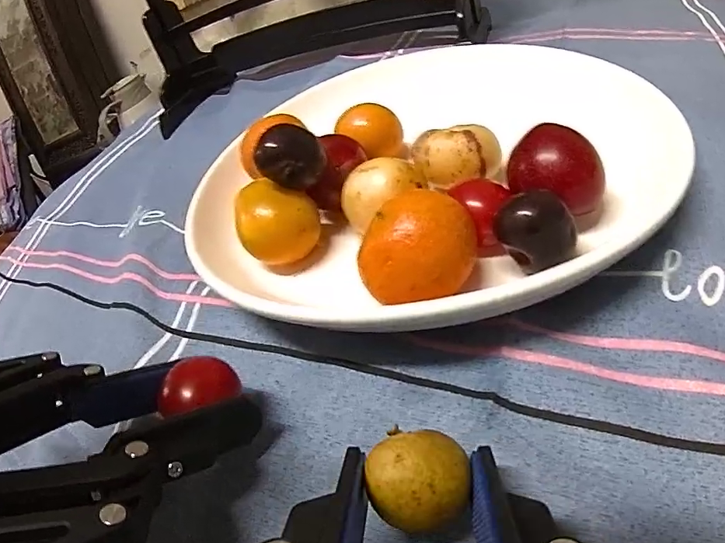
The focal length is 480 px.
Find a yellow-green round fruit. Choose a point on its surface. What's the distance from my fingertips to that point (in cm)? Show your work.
Where the fingertips would meet: pixel (426, 472), depth ≈ 12.9 cm
Yellow-green round fruit: pixel (417, 473), depth ≈ 10.6 cm
Forward = object depth - fingertip depth = 10.6 - 12.9 = -2.3 cm
Right of the fingertips ≈ -0.2 cm
Down from the fingertips ≈ -0.6 cm
Total distance = √(forward² + right² + down²) = √((-2.3)² + (-0.2)² + (-0.6)²) = 2.4 cm
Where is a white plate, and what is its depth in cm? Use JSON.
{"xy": [507, 88], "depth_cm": 27.0}
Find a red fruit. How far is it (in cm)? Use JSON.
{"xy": [551, 158], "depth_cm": 16.8}
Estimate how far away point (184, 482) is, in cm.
16.4
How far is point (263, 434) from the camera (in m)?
0.17
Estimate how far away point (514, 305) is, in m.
0.15
